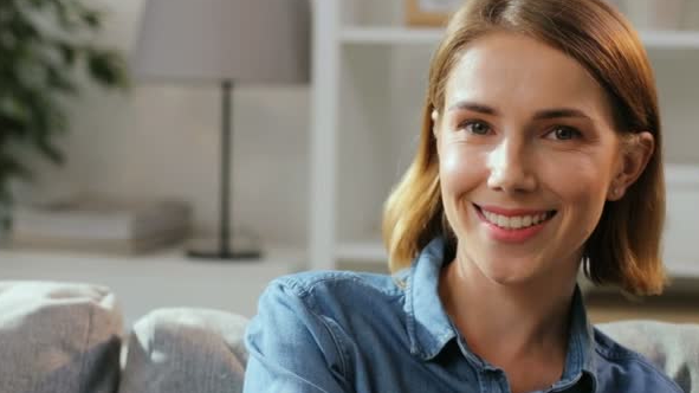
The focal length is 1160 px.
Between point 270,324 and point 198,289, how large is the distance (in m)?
1.27

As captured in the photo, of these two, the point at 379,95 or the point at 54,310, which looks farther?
the point at 379,95

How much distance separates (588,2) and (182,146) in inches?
74.8

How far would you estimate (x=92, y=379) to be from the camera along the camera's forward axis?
130 centimetres

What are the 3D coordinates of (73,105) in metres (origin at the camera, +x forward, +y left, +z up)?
(2.99, 0.71, 0.23)

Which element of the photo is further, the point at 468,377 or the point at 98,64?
the point at 98,64

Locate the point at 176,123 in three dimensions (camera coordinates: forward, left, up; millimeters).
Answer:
(2958, 440, 185)

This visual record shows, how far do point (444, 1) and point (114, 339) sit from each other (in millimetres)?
1358

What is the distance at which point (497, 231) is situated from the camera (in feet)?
3.81

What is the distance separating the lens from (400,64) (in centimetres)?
284

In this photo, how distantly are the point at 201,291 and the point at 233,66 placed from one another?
50cm

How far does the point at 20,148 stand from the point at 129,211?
1.58ft

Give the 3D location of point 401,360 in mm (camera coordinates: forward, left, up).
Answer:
(1200, -54, -170)

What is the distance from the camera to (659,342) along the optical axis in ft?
4.47

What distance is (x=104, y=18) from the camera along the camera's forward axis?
9.60 ft

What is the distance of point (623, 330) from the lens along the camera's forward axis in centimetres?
139

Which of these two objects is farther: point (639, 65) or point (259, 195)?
point (259, 195)

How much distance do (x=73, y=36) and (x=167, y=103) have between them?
29 centimetres

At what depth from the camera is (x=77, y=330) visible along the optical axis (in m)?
1.30

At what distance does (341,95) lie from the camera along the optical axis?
243cm

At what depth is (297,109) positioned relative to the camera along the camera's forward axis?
9.48 ft
